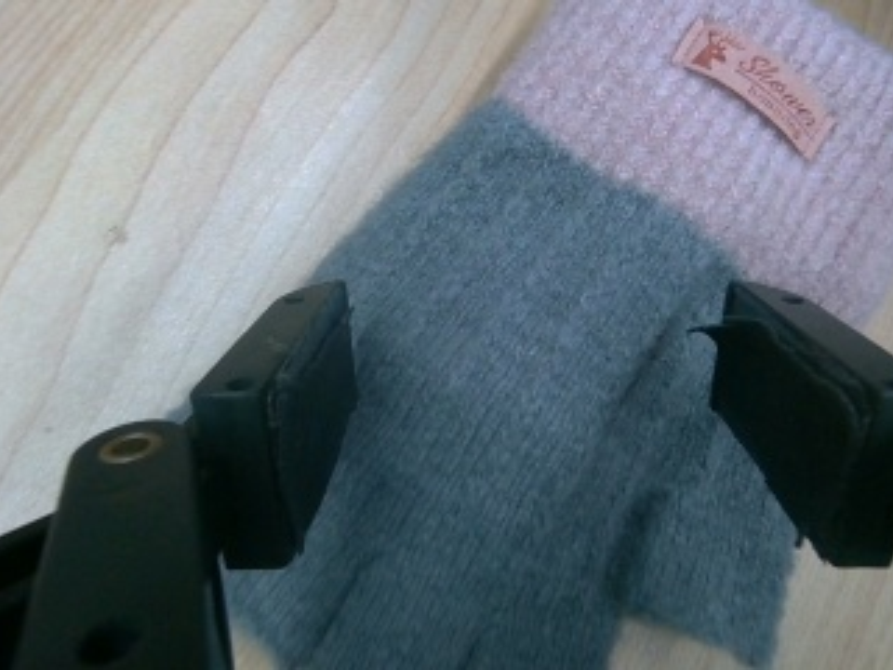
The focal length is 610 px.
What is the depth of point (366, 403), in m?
0.099
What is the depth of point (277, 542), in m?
0.071
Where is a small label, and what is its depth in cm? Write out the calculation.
Location: (718, 51)
Edges: (691, 33), (828, 134)
Apparent span = √((828 − 691)² + (134 − 33)²) = 170 px
Actual span ≈ 3.1 cm
Distance from the camera = focal length × actual span ÷ apparent span = 610 × 3.1 ÷ 170 = 11.1 cm
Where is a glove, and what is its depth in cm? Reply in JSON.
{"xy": [548, 501], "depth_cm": 10.4}
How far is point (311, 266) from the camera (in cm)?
12.9
